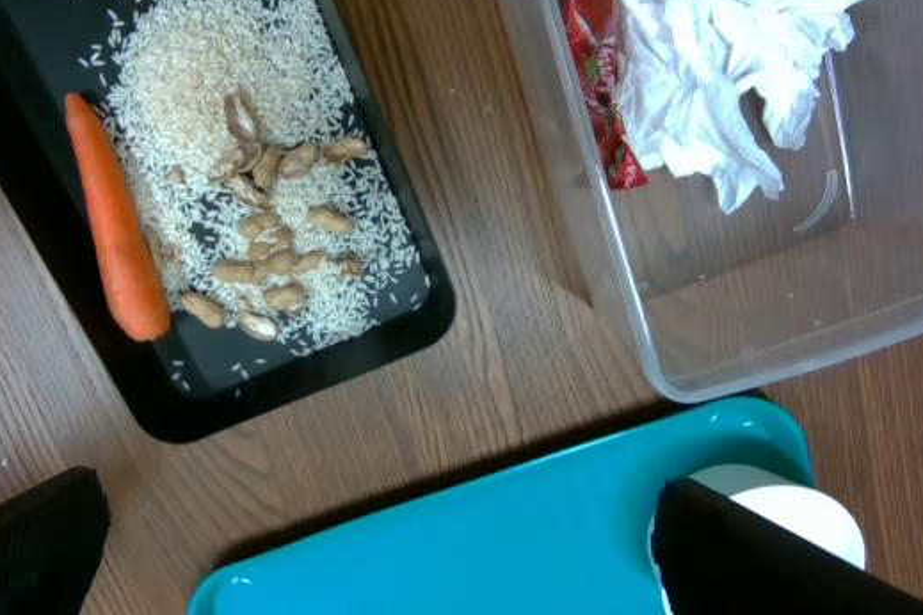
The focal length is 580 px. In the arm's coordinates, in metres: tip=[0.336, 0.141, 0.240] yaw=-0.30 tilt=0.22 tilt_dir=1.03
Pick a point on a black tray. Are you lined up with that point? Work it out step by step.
Black tray: at (38, 20)
Going straight down, the gripper lands at: (359, 255)
Offset right in the picture ≈ -0.165 m
Offset up in the picture ≈ 0.123 m
Picture right, in the arm's axes = (cos(yaw), sin(yaw)) = (cos(-0.30), sin(-0.30)) = (0.955, -0.296)
Picture up, in the arm's axes = (-sin(yaw), cos(yaw)) = (0.296, 0.955)
Move = offset right · picture right + offset up · picture up = -0.165 · (0.955, -0.296) + 0.123 · (0.296, 0.955) = (-0.121, 0.166) m
Target = tip + move = (0.336, 0.141) + (-0.121, 0.166) = (0.215, 0.307) m
Distance to move = √((-0.121)² + 0.166²) = 0.205 m
Lined up (within 0.02 m)? 0.205 ≥ 0.02, so no
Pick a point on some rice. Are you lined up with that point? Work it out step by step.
Rice: at (228, 36)
Going straight down, the gripper lands at: (359, 255)
Offset right in the picture ≈ -0.067 m
Offset up in the picture ≈ 0.115 m
Picture right, in the arm's axes = (cos(yaw), sin(yaw)) = (cos(-0.30), sin(-0.30)) = (0.955, -0.296)
Picture up, in the arm's axes = (-sin(yaw), cos(yaw)) = (0.296, 0.955)
Move = offset right · picture right + offset up · picture up = -0.067 · (0.955, -0.296) + 0.115 · (0.296, 0.955) = (-0.030, 0.130) m
Target = tip + move = (0.336, 0.141) + (-0.030, 0.130) = (0.306, 0.271) m
Distance to move = √((-0.030)² + 0.130²) = 0.133 m
Lined up (within 0.02 m)? 0.133 ≥ 0.02, so no
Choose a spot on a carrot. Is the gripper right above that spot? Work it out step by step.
Carrot: at (134, 287)
Going straight down, the gripper lands at: (359, 255)
Offset right in the picture ≈ -0.120 m
Offset up in the picture ≈ -0.013 m
Picture right, in the arm's axes = (cos(yaw), sin(yaw)) = (cos(-0.30), sin(-0.30)) = (0.955, -0.296)
Picture up, in the arm's axes = (-sin(yaw), cos(yaw)) = (0.296, 0.955)
Move = offset right · picture right + offset up · picture up = -0.120 · (0.955, -0.296) + (-0.013) · (0.296, 0.955) = (-0.118, 0.023) m
Target = tip + move = (0.336, 0.141) + (-0.118, 0.023) = (0.218, 0.164) m
Distance to move = √((-0.118)² + 0.023²) = 0.120 m
Lined up (within 0.02 m)? 0.120 ≥ 0.02, so no
